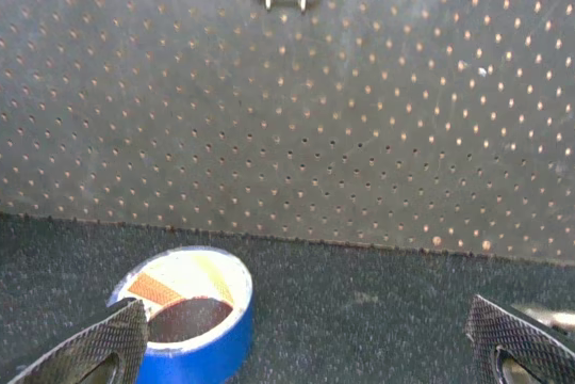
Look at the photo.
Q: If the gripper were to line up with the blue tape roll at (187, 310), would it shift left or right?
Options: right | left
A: left
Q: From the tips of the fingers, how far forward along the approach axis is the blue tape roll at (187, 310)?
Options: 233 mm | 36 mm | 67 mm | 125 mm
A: 125 mm
